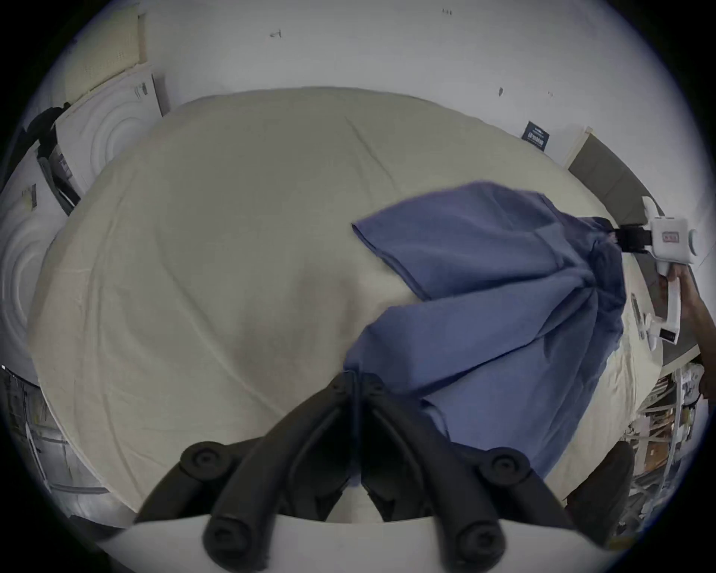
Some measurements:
Measured from the camera, the surface at [204, 234] is 17.1 cm away.
Measured from the camera, the surface at [284, 272] is 16.2 cm away.
Measured from the camera, the surface at [302, 168] is 22.7 cm away.
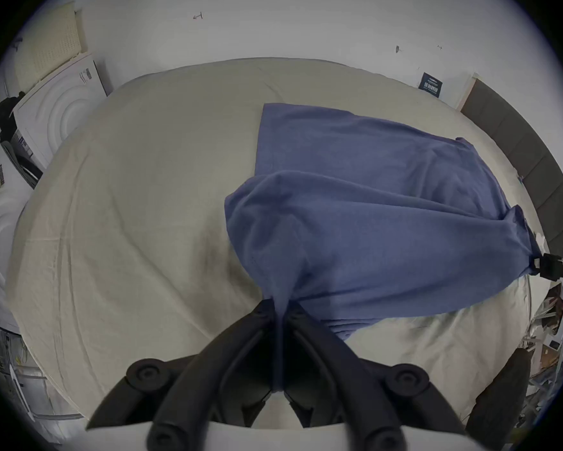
Measured from the camera, the surface at [168, 131] is 24.1 cm away.
Measured from the camera, the surface at [195, 158] is 20.6 cm away.
Measured from the camera, the surface at [335, 137] is 22.4 cm away.
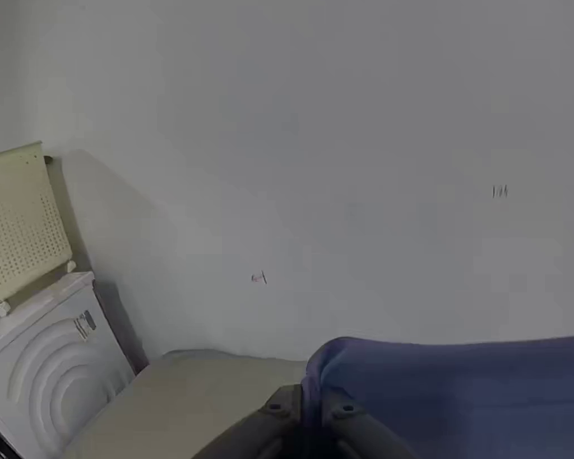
Measured from the camera, the surface at [380, 88] is 64.0 cm away.
Measured from the camera, the surface at [240, 310] is 94.8 cm away.
Measured from the camera, the surface at [561, 268] is 61.2 cm away.
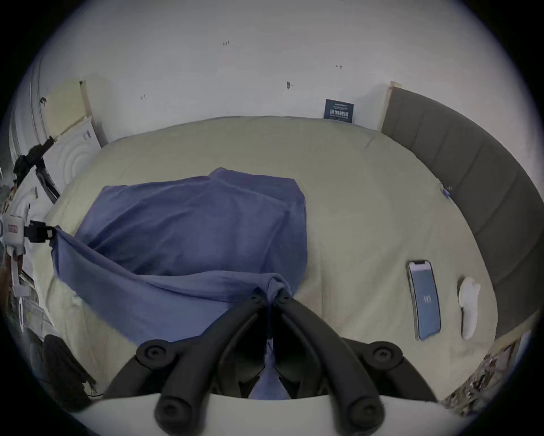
Measured from the camera, the surface at [136, 245] is 21.0 cm away.
Measured from the camera, the surface at [350, 103] is 72.3 cm away.
Measured from the camera, the surface at [375, 118] is 75.4 cm away.
